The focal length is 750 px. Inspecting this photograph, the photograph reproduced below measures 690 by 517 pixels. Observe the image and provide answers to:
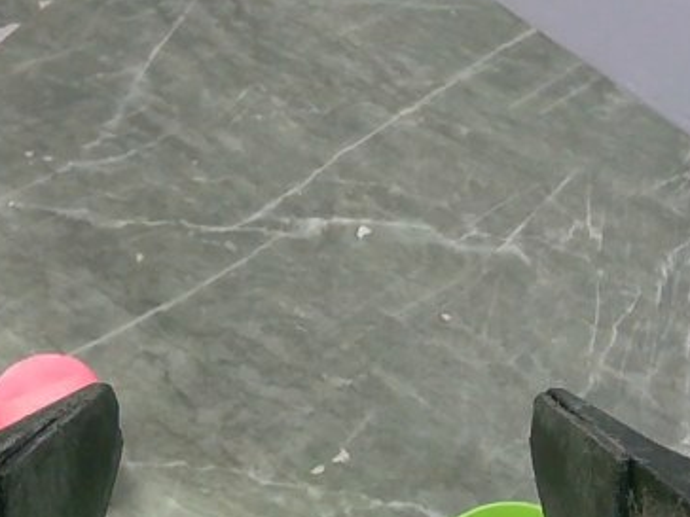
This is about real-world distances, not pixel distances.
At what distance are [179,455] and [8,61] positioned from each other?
0.272m

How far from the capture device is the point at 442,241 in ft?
1.630

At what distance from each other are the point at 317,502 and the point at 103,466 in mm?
281

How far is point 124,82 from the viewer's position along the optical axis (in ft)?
1.609

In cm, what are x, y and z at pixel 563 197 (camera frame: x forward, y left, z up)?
(54.0, -15.8, 4.3)

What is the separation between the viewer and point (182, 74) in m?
0.504

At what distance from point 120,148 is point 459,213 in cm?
22.4

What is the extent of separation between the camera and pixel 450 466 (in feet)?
1.406

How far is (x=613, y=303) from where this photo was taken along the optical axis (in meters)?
0.510

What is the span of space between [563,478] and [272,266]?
0.343 meters

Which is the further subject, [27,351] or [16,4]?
[16,4]

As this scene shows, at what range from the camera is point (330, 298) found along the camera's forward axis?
45.8 cm

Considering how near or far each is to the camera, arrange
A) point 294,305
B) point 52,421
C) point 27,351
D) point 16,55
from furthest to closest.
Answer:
1. point 16,55
2. point 294,305
3. point 27,351
4. point 52,421

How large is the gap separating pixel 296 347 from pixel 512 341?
0.465 ft

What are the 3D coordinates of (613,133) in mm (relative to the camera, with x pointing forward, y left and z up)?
(581, -208, 96)

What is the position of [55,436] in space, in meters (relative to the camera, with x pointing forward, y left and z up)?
(0.113, 0.045, -0.027)

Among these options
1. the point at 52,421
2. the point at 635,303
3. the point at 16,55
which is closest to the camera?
the point at 52,421

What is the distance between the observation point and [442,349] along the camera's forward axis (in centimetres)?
46.1

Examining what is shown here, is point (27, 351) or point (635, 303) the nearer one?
point (27, 351)

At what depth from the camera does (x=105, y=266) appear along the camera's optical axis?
0.432m

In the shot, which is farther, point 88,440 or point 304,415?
point 304,415

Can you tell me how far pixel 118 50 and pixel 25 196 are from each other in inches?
4.86

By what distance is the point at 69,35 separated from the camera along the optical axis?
1.626ft
